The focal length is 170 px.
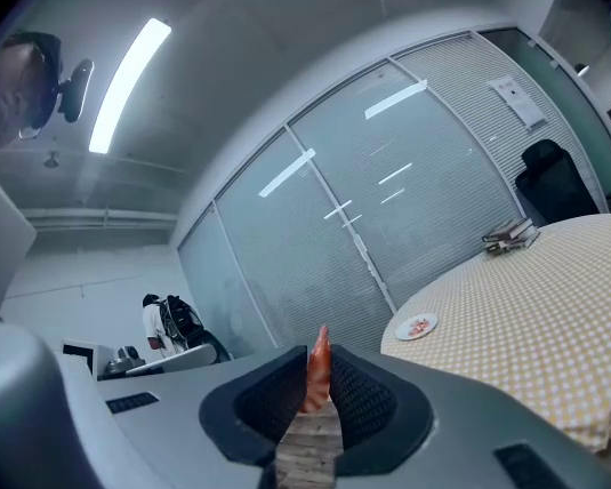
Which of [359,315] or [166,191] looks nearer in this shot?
[359,315]

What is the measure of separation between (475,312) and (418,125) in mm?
1211

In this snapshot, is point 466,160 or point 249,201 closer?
point 466,160

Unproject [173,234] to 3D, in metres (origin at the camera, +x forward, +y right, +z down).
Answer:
(2.262, -1.974, -0.180)

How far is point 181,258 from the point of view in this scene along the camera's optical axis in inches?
85.59

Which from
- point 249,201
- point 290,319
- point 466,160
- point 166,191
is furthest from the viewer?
point 166,191

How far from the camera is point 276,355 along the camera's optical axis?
0.081m

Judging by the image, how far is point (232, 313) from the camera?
1687mm

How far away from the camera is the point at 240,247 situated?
1616 millimetres

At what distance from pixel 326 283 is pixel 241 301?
3.018ft

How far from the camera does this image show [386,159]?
1041 millimetres

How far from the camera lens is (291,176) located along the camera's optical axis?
137.2 cm

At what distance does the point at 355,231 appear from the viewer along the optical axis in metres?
1.139

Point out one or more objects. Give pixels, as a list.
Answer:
- shrimp [318,371]

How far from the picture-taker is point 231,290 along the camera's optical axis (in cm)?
168.2

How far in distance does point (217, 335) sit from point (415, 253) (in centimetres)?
224.1

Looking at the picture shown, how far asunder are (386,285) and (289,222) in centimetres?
86.0

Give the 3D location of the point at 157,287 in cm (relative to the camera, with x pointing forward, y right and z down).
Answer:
(183.1, -193.8, 50.7)
